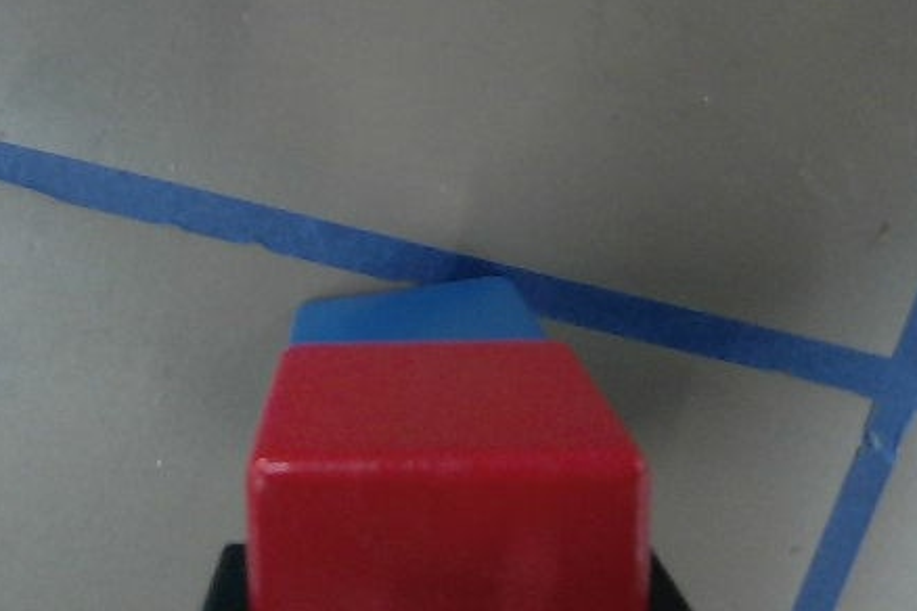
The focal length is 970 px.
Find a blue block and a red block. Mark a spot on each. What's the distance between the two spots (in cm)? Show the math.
Blue block: at (484, 306), depth ≈ 19.5 cm
Red block: at (451, 492), depth ≈ 12.1 cm
Difference in the image plane ≈ 2.3 cm
Depth difference = 19.5 - 12.1 = 7.4 cm
Total distance = √(difference in the image plane² + depth difference²) = √(2.3² + 7.4²) = 7.7 cm
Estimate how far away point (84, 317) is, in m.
0.217
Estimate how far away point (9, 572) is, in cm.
23.2
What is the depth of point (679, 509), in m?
0.228
